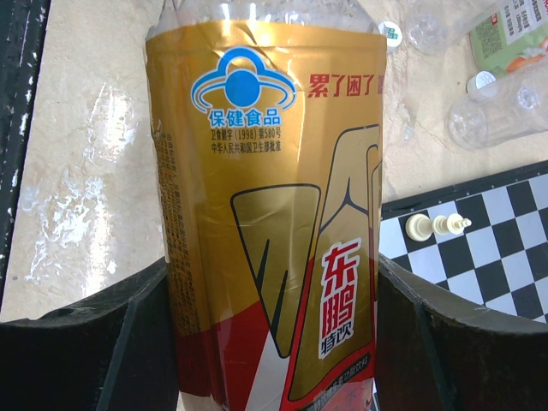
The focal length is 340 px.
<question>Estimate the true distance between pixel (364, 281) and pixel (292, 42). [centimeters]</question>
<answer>~6.7 cm</answer>
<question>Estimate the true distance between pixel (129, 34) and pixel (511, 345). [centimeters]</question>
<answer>~34.1 cm</answer>
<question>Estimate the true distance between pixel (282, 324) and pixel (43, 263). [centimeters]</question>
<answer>~24.8 cm</answer>
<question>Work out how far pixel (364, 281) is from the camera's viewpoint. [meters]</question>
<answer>~0.099 m</answer>
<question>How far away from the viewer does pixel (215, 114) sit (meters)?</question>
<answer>~0.066 m</answer>
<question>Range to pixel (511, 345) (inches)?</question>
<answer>~1.9 in</answer>
